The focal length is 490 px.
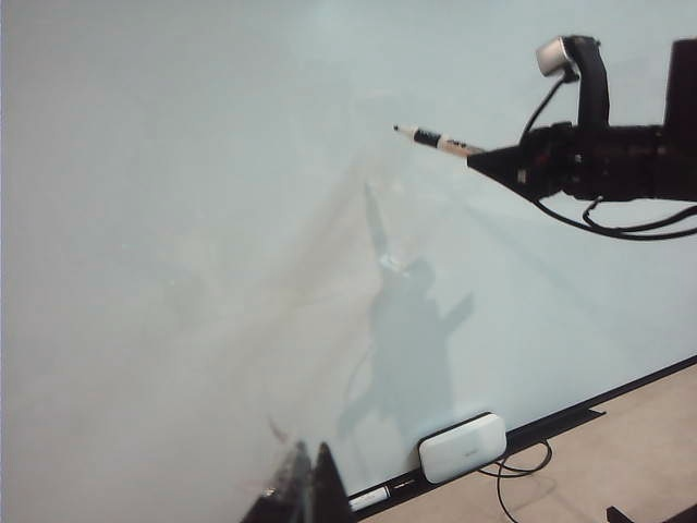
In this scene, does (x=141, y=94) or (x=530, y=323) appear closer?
(x=141, y=94)

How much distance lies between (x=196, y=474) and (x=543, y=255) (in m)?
0.53

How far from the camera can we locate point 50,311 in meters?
0.49

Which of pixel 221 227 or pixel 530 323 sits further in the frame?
pixel 530 323

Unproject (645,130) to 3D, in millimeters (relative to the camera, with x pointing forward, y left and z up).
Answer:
(366, -211, 98)

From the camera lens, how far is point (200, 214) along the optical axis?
1.714 feet

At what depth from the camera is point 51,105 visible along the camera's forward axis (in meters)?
0.46

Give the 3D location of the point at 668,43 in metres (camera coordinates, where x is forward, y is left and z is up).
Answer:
(0.684, -0.429, 0.304)

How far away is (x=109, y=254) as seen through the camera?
50.0cm

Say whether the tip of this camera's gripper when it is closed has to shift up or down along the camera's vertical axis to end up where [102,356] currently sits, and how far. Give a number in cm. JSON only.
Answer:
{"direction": "down", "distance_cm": 6.0}

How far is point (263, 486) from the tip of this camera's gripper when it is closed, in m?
0.58

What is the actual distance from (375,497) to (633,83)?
0.66 meters

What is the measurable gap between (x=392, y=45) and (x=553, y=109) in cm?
23.6

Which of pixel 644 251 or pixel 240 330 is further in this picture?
pixel 644 251

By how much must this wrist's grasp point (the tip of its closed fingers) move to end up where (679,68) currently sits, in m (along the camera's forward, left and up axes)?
(0.245, -0.230, 0.172)

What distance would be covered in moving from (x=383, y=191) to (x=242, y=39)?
221 millimetres

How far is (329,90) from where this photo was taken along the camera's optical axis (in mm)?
541

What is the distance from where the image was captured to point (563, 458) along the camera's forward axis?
160.8 cm

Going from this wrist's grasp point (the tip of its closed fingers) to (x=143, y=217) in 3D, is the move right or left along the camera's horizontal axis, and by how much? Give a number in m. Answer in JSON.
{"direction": "left", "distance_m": 0.209}

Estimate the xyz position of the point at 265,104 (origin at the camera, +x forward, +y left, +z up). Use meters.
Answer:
(0.521, 0.098, 0.167)

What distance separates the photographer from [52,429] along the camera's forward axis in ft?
1.70

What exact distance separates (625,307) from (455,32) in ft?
1.60

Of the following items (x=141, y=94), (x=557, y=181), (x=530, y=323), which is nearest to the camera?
(x=557, y=181)

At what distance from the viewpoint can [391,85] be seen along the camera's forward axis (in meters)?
0.56

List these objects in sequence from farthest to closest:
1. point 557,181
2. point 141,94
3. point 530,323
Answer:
point 530,323 → point 141,94 → point 557,181

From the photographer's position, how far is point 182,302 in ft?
1.76

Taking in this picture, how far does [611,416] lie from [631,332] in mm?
1171
